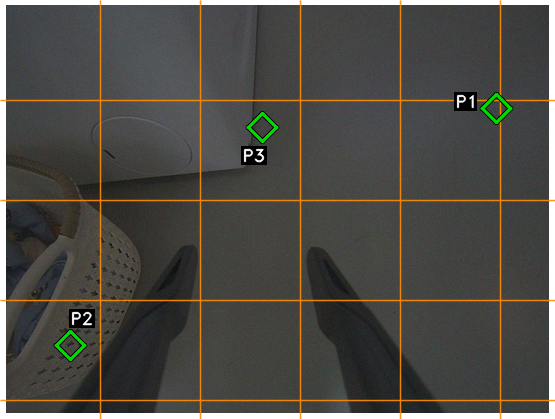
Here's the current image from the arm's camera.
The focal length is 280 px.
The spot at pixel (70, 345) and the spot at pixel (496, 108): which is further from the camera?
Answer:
spot at pixel (496, 108)
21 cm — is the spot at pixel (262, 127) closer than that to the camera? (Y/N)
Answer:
N
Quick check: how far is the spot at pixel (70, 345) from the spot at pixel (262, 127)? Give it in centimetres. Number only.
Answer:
32.5
